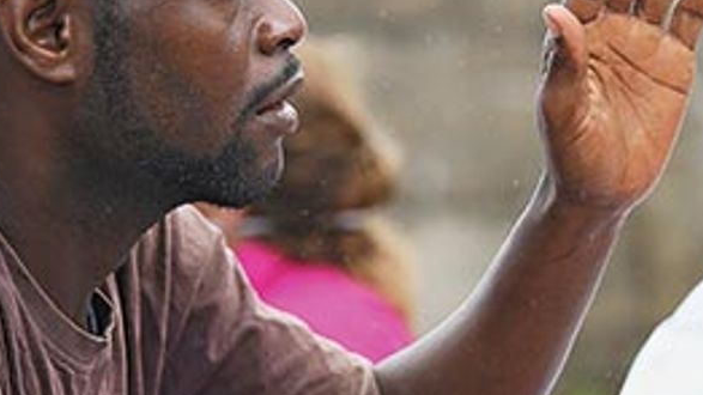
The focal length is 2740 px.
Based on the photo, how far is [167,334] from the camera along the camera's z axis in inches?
128

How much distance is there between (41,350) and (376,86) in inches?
228

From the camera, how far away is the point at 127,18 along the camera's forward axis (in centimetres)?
287

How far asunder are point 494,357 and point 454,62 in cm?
542

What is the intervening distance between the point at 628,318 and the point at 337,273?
14.3 ft

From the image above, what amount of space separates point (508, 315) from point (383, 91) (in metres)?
5.30

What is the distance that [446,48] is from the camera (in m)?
8.74

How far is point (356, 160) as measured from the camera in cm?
480

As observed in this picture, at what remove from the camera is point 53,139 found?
2.91 meters

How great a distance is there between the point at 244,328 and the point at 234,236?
144 centimetres

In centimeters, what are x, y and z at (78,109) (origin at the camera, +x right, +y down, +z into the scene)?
(-29, -9, 290)

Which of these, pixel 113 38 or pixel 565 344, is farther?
pixel 565 344

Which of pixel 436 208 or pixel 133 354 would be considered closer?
pixel 133 354

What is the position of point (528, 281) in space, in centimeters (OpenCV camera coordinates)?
(22, 10, 333)

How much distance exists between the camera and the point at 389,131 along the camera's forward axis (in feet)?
28.5

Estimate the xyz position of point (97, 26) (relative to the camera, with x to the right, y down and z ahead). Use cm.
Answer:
(-27, -18, 288)

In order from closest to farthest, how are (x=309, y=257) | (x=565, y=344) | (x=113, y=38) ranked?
(x=113, y=38) < (x=565, y=344) < (x=309, y=257)

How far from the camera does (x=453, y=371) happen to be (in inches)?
133

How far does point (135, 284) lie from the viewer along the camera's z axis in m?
3.18

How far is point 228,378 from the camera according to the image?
3299mm

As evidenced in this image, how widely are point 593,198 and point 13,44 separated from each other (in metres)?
0.77

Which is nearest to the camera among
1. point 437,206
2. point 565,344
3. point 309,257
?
point 565,344

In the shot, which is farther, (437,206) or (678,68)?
(437,206)
